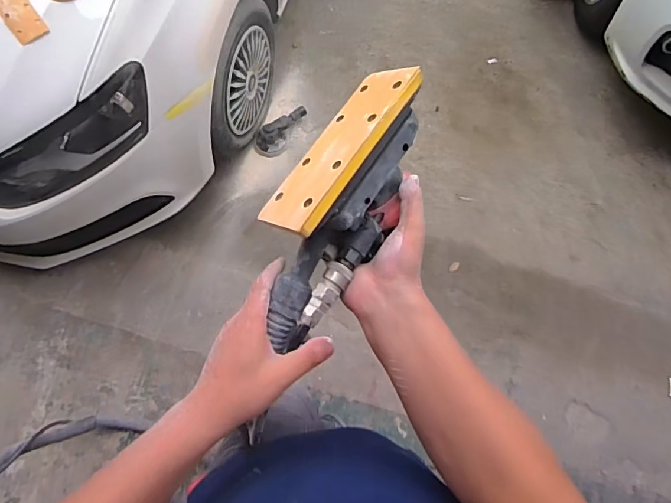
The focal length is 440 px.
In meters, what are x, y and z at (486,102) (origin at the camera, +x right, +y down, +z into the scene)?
(0.678, -0.672, 1.934)

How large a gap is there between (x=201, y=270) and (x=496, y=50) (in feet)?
5.460

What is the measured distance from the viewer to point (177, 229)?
5.602ft

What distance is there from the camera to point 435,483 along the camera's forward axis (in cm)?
44.1

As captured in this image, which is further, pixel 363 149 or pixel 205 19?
pixel 205 19

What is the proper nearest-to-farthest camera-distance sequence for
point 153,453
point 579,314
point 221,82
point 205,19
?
point 153,453 < point 205,19 < point 221,82 < point 579,314

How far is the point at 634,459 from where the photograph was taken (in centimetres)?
144.5

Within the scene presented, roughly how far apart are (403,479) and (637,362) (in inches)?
60.79

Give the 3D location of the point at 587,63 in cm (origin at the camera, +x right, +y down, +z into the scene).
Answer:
(117.2, -87.7, 198.4)

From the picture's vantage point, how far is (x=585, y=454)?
1457 mm

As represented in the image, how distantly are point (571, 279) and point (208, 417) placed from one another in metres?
1.691

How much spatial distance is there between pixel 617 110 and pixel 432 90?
31.29 inches

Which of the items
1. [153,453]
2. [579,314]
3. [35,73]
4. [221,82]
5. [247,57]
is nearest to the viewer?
[153,453]

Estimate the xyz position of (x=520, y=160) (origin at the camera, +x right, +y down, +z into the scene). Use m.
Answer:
(0.792, -0.396, 1.871)

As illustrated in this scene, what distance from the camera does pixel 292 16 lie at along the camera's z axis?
207.5 centimetres

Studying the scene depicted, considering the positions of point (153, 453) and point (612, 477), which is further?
point (612, 477)

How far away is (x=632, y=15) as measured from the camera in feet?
5.379

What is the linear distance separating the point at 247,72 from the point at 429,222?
0.955 metres

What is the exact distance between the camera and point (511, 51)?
6.596ft

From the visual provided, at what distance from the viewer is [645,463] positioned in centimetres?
143.5

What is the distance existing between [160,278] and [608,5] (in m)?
2.145

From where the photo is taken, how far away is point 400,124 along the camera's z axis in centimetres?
41.1

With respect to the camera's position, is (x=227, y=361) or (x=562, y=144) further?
(x=562, y=144)
